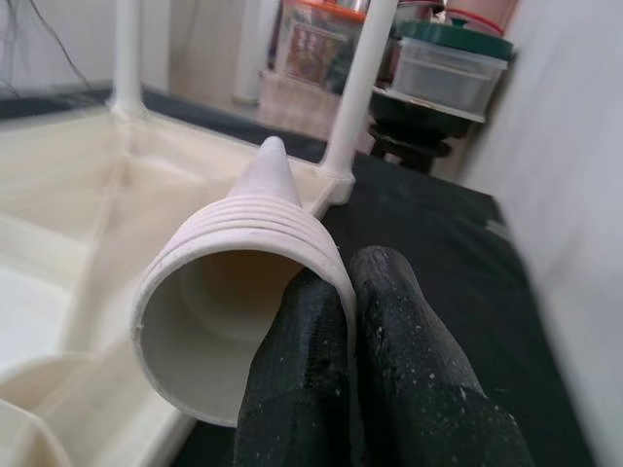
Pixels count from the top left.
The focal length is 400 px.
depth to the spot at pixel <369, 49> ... 48 cm
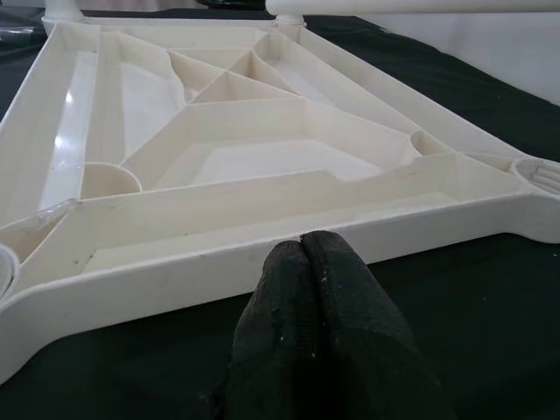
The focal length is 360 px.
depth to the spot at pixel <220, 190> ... 22 cm
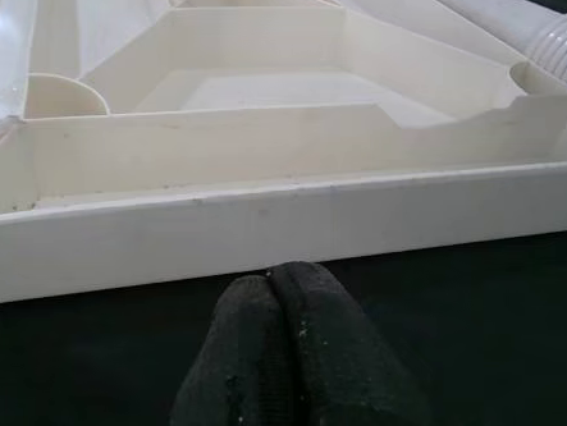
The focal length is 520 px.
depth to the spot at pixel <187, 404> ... 6 cm
